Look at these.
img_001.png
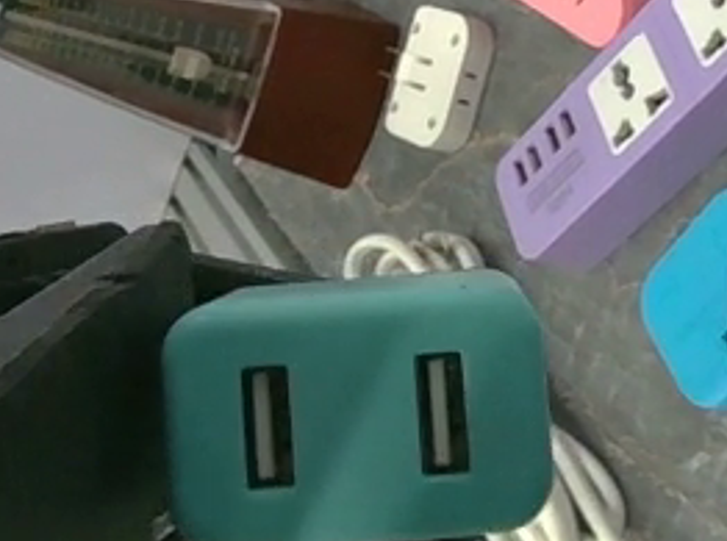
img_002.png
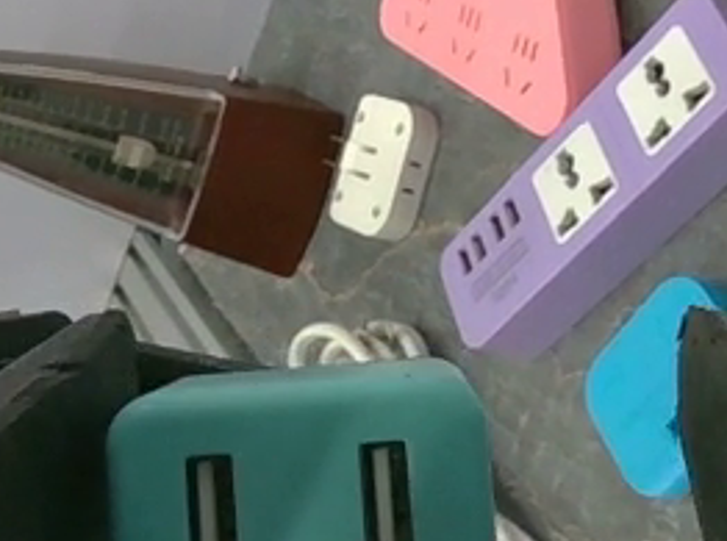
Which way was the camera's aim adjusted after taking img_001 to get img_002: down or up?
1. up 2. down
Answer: 1
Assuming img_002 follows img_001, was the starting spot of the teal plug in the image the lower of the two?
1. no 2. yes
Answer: 1
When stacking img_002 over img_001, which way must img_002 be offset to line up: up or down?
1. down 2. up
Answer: 2
